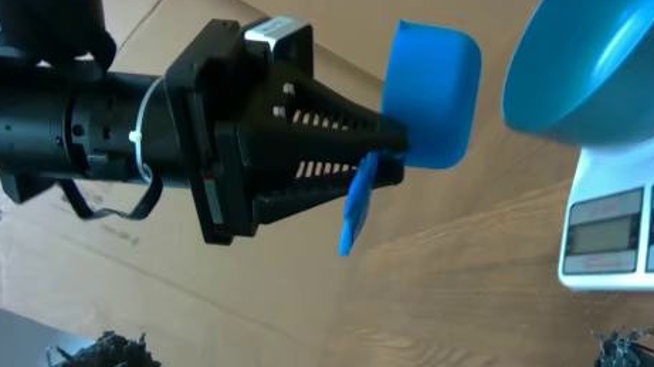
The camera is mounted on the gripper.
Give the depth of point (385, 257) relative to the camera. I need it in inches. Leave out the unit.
31.1
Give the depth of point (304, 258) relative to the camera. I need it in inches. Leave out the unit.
38.9
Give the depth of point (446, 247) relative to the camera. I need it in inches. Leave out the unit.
22.2
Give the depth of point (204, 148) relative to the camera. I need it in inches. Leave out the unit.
8.2
